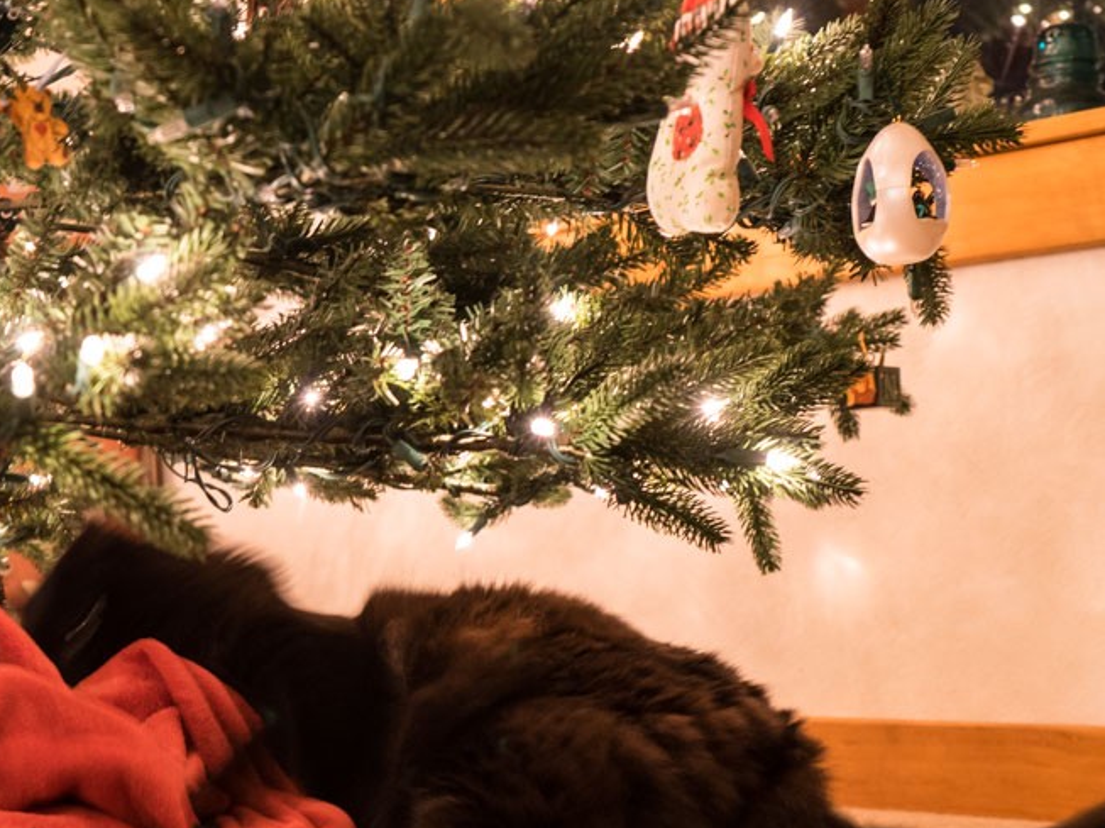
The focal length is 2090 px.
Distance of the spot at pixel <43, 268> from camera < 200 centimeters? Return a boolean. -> True
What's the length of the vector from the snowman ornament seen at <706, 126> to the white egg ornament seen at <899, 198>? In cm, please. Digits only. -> 10.5
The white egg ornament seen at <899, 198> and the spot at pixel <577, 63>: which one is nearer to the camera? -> spot at pixel <577, 63>
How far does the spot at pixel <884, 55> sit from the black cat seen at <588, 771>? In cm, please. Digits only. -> 40.8
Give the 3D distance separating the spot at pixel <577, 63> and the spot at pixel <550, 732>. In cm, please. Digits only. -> 36.7
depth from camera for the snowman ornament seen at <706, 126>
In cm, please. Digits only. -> 104.0
